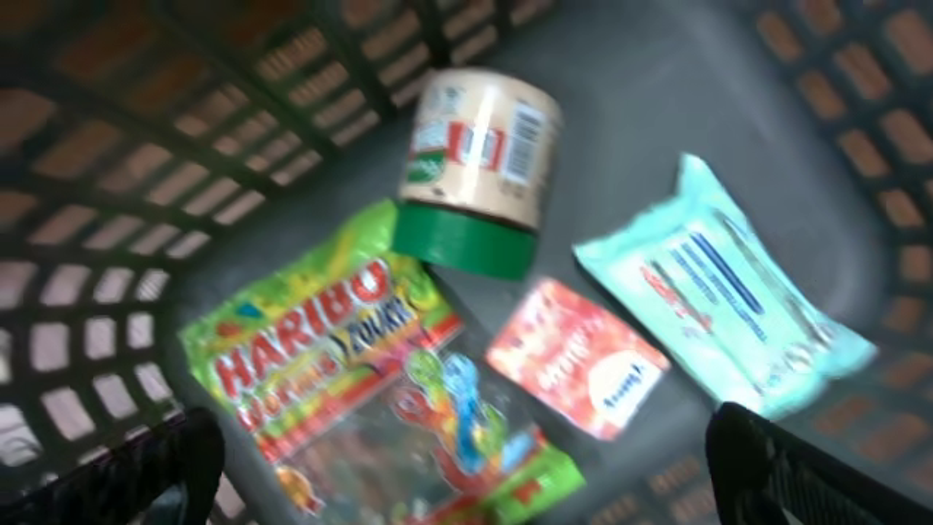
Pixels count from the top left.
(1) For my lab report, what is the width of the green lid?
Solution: I'd estimate 22 millimetres.
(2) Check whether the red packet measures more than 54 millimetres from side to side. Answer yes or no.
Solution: yes
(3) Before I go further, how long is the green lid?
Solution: Approximately 62 millimetres.
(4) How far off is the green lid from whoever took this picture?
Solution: About 193 millimetres from the camera.
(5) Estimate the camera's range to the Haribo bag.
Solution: It's about 236 millimetres away.
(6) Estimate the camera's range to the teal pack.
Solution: It's about 222 millimetres away.
